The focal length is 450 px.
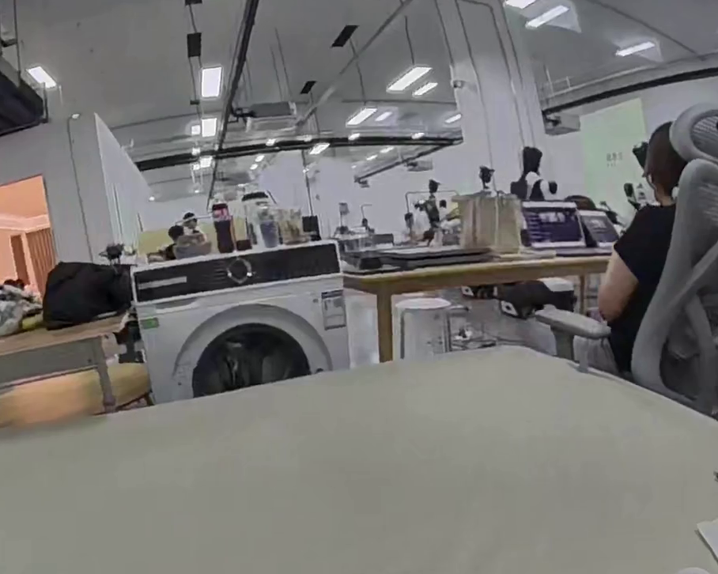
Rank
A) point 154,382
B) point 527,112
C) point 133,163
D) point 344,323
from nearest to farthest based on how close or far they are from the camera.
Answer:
point 154,382
point 344,323
point 527,112
point 133,163

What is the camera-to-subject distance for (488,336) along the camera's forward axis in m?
3.58

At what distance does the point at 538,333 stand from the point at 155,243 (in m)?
5.44

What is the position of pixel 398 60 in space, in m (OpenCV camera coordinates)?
(0.951, -4.033, 7.667)

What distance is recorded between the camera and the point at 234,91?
7156 mm

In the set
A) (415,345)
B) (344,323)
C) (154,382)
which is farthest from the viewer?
(415,345)

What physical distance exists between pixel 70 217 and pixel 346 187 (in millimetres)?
4785

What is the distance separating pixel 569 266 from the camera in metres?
1.56

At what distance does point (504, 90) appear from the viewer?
6.16m

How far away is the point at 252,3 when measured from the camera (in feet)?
14.68

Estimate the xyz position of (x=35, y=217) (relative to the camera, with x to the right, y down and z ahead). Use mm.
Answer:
(-4356, -1212, 5138)

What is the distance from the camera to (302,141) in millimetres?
8139

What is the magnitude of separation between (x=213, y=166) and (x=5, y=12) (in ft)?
14.37

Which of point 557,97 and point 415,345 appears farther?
point 557,97

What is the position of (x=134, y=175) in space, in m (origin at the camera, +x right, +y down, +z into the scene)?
(-3.720, -2.105, 7.062)

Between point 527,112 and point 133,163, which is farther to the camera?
point 133,163

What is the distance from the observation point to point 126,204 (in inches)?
250.72

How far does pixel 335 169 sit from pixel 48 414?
7.58 m

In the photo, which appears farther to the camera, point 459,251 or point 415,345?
point 415,345

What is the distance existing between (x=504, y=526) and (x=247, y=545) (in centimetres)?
26.2

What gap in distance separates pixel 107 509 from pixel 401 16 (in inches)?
311.70

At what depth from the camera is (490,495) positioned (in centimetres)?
46.2

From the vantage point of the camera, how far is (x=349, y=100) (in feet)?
27.71
